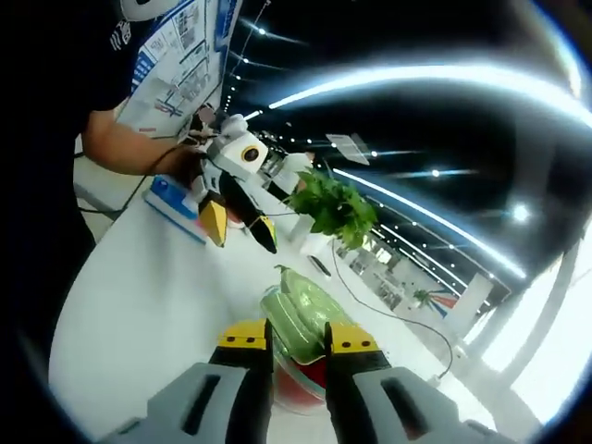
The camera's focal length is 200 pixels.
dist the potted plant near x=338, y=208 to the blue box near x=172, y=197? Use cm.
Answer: Just about 49.6 centimeters.
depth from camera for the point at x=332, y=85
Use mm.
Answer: 2764 millimeters from the camera.
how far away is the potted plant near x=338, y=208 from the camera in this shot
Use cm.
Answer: It's roughly 63.4 centimeters from the lens.
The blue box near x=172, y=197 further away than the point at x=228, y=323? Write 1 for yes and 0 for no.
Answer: 1
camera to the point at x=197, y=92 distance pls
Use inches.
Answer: Approximately 132.2 inches.
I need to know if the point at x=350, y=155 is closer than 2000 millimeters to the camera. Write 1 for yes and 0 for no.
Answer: 0
